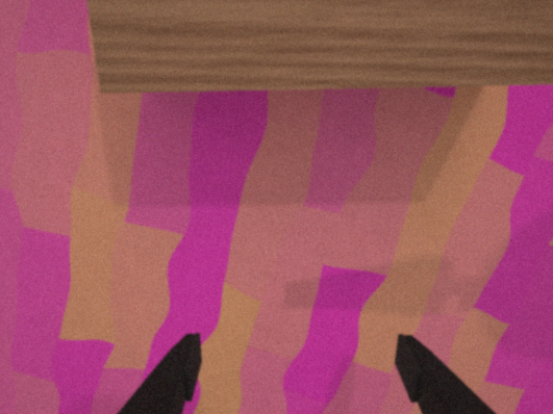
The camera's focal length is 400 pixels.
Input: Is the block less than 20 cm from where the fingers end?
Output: Yes.
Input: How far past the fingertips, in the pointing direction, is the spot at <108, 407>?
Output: Roughly 3.4 cm ahead of the tips.
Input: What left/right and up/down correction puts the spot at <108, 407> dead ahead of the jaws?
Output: I'd say 9.7 cm to the left and 6.4 cm down.
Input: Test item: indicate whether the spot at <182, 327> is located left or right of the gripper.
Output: I'd say left.
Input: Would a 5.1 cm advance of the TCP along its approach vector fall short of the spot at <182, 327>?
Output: No.
